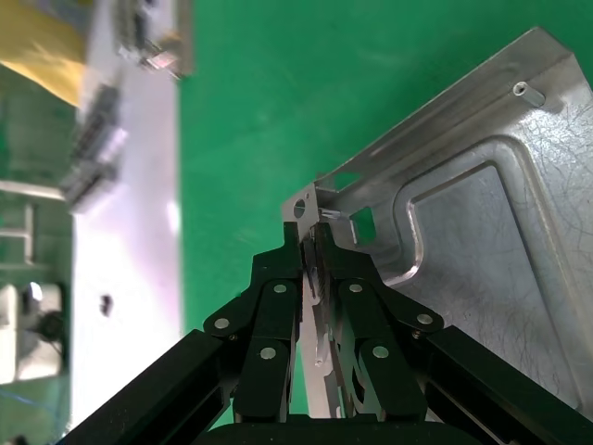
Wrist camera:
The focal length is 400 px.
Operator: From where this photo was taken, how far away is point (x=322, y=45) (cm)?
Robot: 28
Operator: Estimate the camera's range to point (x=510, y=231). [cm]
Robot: 17
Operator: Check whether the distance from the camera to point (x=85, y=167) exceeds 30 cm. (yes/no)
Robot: yes
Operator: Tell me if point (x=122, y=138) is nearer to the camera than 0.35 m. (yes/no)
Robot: no
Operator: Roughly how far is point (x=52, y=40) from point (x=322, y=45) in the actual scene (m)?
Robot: 0.61
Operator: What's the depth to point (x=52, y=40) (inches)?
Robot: 26
